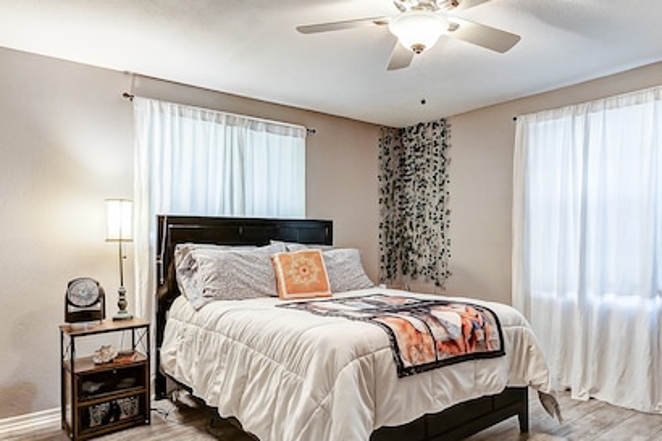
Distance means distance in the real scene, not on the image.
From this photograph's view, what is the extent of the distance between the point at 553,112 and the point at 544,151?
1.06 feet

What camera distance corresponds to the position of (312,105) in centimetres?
464

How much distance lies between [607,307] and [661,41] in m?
1.92

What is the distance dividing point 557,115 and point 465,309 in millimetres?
2137

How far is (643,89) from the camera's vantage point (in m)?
3.34

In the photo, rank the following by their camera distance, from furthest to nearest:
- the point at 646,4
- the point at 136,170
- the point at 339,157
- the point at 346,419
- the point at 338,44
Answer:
the point at 339,157 > the point at 136,170 > the point at 338,44 > the point at 646,4 > the point at 346,419

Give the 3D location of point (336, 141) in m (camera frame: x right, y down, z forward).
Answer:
(0.08, -0.81, 5.02)

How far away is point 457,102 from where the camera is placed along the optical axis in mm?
4427

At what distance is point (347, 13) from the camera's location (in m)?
2.76

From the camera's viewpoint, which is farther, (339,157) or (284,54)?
(339,157)

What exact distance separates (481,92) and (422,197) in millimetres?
1444

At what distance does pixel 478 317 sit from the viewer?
8.66 feet

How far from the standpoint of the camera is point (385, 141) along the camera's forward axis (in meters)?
5.41

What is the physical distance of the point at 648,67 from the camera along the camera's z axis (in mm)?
3352

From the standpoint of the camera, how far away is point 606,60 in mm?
3286

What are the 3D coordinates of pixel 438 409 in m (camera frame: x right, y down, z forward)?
(0.55, 0.96, 2.37)

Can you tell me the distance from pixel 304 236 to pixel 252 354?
81.0 inches

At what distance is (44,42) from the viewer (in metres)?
3.34

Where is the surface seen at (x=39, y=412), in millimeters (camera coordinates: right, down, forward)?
(-1960, 1314, 3468)

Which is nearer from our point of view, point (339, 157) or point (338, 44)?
point (338, 44)

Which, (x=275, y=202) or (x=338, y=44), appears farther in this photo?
(x=275, y=202)

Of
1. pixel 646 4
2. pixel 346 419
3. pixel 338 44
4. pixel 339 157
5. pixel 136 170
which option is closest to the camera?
pixel 346 419

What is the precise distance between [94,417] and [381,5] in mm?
3074
